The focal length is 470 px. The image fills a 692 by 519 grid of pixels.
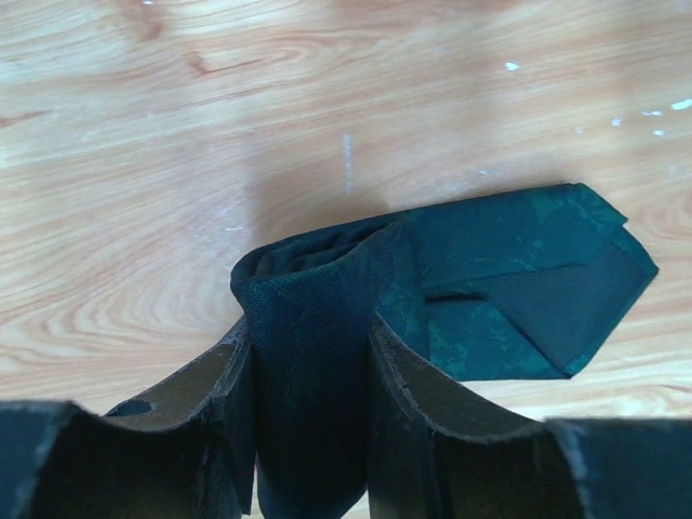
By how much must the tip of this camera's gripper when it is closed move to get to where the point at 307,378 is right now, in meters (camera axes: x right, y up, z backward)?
(0.001, -0.010, 0.039)

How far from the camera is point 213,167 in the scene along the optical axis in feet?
0.579

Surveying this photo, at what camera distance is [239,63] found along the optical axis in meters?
0.169

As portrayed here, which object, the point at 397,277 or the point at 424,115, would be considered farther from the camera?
the point at 424,115

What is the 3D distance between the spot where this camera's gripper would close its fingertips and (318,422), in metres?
0.042

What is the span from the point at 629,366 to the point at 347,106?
0.167m

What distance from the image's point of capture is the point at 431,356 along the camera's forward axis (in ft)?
0.633

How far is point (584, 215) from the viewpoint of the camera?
0.186 metres

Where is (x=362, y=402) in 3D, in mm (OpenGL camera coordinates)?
(4, -36, -117)

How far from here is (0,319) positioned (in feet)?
0.595

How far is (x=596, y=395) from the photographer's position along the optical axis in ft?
0.702

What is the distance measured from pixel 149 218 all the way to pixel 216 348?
0.094 meters

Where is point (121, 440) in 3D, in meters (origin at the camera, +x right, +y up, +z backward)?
(-0.019, -0.015, -0.038)

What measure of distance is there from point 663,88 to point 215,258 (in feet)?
0.611

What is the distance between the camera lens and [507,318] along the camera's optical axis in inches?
7.56

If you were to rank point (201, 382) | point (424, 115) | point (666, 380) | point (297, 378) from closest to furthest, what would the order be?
point (201, 382) → point (297, 378) → point (424, 115) → point (666, 380)

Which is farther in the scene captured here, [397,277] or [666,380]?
[666,380]

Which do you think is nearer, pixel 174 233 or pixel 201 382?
pixel 201 382

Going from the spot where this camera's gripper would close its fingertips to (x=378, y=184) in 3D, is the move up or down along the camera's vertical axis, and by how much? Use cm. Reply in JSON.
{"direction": "up", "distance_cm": 4.8}

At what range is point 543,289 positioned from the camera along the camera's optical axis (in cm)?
19.0

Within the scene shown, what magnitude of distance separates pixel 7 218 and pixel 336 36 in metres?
0.144

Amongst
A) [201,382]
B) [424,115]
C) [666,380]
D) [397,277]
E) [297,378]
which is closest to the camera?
[201,382]

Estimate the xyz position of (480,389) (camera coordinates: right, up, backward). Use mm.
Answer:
(59, -57, -208)

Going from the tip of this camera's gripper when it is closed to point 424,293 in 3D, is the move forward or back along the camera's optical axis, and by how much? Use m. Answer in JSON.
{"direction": "forward", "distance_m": 0.037}

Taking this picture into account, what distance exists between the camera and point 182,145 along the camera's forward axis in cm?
17.4

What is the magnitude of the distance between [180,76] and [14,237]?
3.59 inches

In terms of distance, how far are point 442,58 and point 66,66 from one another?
0.138 meters
